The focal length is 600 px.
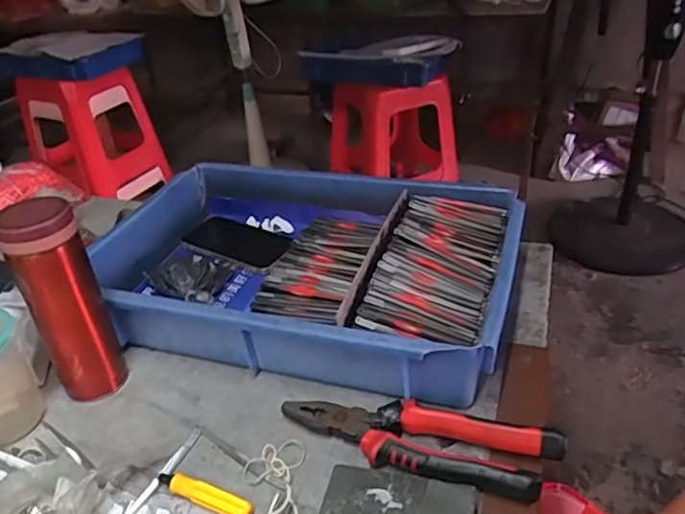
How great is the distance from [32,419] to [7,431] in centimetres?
2.1

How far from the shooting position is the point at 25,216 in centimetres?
48.6

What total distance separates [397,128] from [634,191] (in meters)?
0.86

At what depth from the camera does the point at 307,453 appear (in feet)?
1.62

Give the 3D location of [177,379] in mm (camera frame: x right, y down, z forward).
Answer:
(-160, 119, 583)

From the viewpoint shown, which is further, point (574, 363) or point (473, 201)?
point (574, 363)

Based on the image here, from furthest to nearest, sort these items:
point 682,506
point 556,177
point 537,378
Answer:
point 556,177
point 537,378
point 682,506

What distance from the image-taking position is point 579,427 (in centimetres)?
125.5

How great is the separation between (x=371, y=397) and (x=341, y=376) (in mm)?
33

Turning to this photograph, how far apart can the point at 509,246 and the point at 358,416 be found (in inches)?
9.52

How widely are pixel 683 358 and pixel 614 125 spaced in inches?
43.02

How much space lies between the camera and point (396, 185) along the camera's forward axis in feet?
2.39

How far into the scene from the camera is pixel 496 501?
0.43m

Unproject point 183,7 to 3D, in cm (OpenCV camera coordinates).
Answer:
(-58.8, -92.6, 221.9)

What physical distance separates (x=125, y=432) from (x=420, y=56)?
5.725 ft

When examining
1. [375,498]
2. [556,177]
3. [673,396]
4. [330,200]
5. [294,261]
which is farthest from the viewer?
[556,177]

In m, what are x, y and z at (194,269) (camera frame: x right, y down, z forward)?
(-0.169, 0.015, 0.682)

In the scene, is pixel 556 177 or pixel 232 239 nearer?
pixel 232 239

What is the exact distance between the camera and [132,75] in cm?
227.3

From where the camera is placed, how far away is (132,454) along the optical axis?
509 millimetres

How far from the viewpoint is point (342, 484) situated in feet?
1.42

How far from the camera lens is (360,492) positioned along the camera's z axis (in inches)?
16.75

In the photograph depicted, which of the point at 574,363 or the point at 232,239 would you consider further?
the point at 574,363
